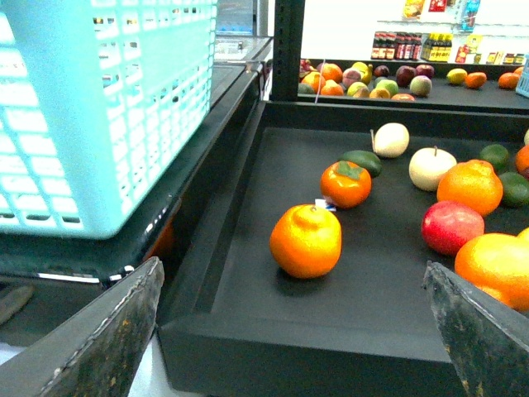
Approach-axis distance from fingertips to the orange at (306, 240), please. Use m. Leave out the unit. 0.261
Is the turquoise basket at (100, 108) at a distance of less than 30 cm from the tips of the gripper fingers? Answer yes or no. yes
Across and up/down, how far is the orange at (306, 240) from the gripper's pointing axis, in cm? right: 4.5, down: 18.1
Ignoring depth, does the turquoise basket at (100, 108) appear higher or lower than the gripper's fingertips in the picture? higher
